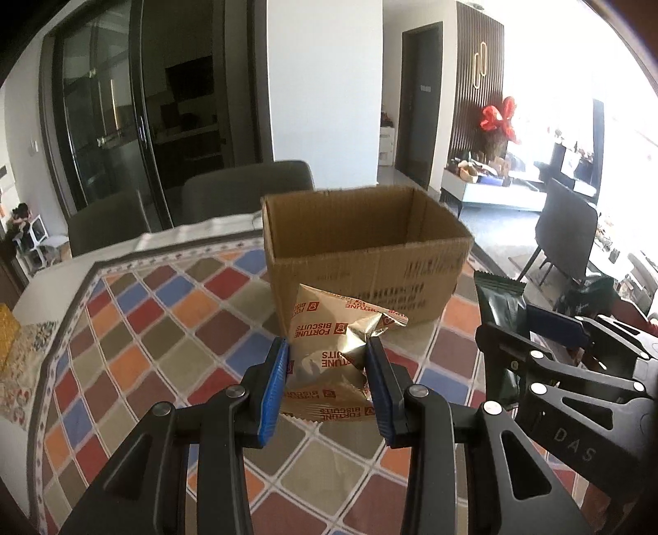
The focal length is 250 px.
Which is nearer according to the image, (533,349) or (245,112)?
(533,349)

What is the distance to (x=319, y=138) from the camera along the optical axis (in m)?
1.19

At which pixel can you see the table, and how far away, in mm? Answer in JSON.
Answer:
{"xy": [144, 329], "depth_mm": 335}

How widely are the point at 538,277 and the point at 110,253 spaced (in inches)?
98.75

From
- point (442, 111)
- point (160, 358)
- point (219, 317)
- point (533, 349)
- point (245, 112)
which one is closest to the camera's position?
point (533, 349)

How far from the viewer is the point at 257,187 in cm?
62.8

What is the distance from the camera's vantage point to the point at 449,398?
0.26 metres

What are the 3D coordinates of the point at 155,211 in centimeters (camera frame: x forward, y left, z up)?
(134.2, 112.0, 44.8)

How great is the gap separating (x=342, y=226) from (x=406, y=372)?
11.95 inches

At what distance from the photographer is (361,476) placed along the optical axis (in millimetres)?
199

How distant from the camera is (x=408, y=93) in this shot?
8.435 feet

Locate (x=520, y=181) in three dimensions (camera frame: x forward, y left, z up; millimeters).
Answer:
(2205, -2345, 1184)

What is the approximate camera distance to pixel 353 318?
0.12m

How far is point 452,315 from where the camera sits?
0.36 metres

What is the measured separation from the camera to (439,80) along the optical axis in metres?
1.81

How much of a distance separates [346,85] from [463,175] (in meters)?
1.45

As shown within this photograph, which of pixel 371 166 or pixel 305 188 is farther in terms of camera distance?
pixel 371 166

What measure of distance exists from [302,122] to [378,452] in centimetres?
134.9
